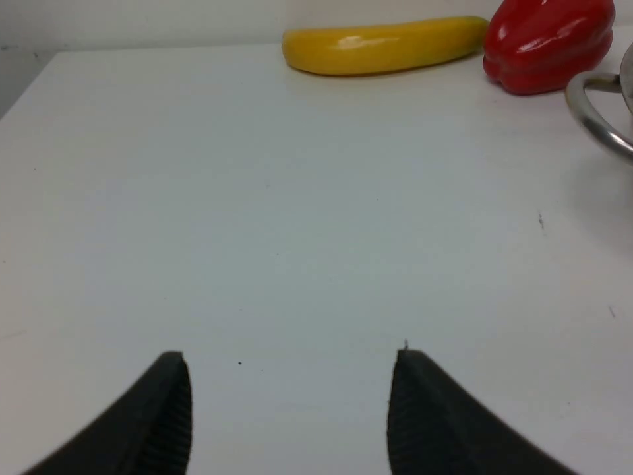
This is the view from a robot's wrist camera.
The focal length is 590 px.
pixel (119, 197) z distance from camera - 15.1 inches
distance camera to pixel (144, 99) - 19.1 inches
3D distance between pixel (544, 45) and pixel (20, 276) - 14.6 inches
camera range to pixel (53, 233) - 14.1 inches
